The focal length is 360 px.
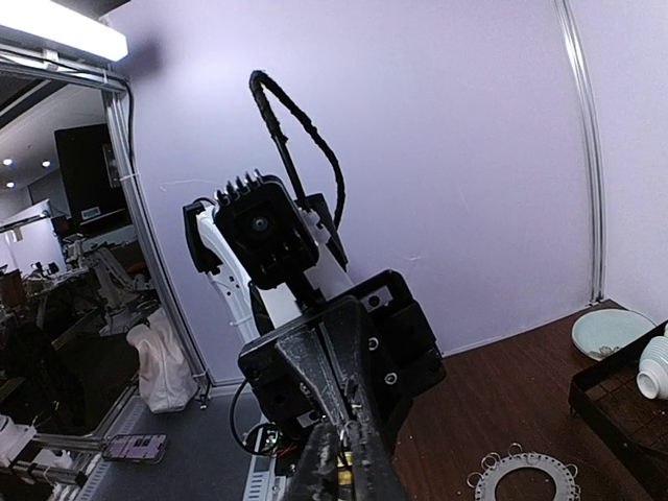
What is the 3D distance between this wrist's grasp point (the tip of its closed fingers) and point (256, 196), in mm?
104

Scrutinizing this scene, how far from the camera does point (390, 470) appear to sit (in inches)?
2.61

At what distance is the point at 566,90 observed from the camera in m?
0.63

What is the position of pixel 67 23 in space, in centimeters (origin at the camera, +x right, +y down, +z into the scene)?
(-39.1, -32.2, 33.3)

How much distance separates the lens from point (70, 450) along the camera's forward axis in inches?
22.21

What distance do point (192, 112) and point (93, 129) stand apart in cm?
29.8

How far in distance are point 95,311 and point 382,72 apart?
13.756 ft

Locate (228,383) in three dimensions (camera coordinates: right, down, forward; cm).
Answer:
(-26.5, 32.6, 77.9)

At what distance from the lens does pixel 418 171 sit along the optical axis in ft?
2.21

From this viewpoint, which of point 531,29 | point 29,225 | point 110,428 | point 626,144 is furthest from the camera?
point 29,225

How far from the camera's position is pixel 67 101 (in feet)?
10.31

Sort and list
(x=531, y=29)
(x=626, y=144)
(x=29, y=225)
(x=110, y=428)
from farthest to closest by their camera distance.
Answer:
1. (x=29, y=225)
2. (x=110, y=428)
3. (x=531, y=29)
4. (x=626, y=144)

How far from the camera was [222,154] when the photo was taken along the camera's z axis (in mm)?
652

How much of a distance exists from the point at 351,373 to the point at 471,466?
1.474ft

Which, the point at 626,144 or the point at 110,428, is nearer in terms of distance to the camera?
the point at 626,144

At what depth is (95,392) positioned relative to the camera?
2029 mm

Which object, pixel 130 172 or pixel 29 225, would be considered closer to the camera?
pixel 130 172

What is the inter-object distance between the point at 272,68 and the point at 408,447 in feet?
2.34

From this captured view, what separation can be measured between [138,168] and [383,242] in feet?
1.76

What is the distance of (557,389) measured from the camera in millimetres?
508

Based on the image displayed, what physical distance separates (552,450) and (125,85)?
1010 mm

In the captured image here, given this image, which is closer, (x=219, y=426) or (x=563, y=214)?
(x=219, y=426)

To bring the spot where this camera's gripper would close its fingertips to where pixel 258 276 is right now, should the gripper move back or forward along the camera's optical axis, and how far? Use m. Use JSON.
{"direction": "forward", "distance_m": 0.074}

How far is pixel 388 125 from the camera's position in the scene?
64.8 centimetres

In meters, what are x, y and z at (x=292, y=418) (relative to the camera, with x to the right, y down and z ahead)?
(-0.026, 0.097, 0.185)

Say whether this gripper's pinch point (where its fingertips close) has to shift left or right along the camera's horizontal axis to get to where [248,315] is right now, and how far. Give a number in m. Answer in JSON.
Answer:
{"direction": "left", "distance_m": 0.134}

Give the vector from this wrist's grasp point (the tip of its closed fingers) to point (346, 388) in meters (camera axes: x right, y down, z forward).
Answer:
(0.001, -0.004, 0.029)
